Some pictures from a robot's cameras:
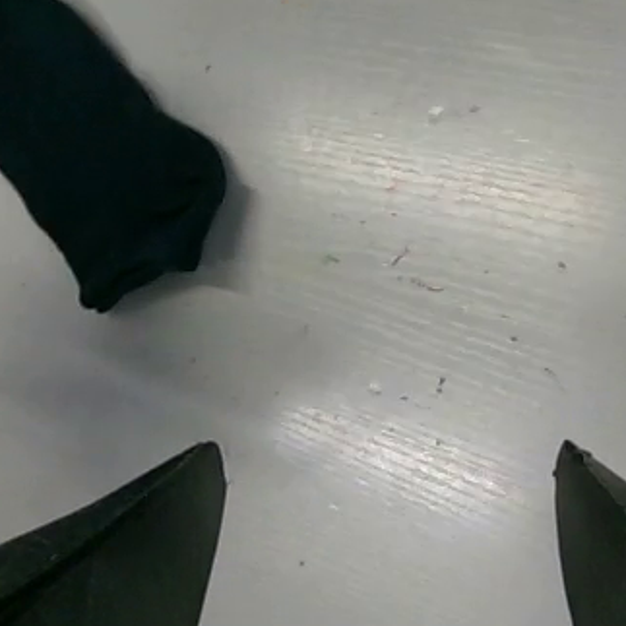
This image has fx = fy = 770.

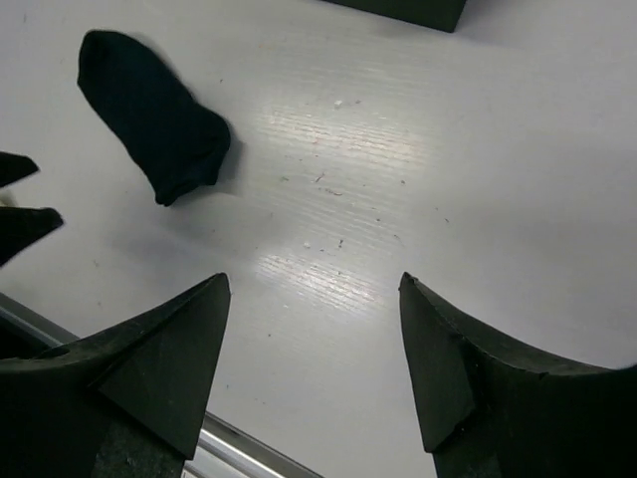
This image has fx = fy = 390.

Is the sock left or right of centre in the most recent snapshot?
left
